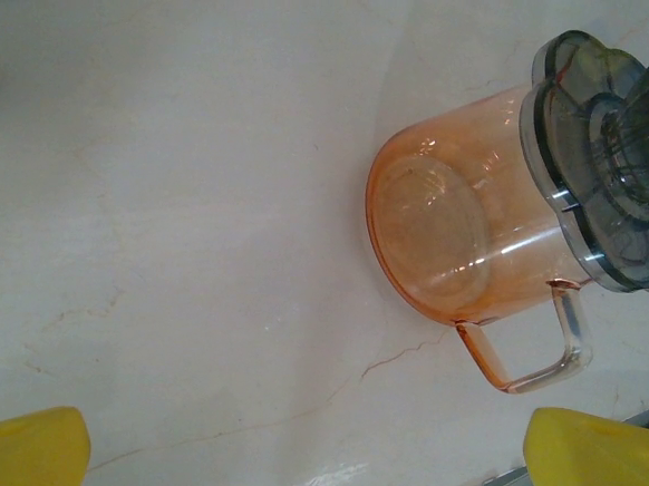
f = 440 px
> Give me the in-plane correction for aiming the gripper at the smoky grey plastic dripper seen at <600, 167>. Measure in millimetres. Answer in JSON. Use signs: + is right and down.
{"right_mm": 96, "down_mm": -40}
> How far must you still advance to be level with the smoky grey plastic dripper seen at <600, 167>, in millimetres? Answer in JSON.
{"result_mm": 72}
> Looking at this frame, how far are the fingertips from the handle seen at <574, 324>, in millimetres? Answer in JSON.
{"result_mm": 110}
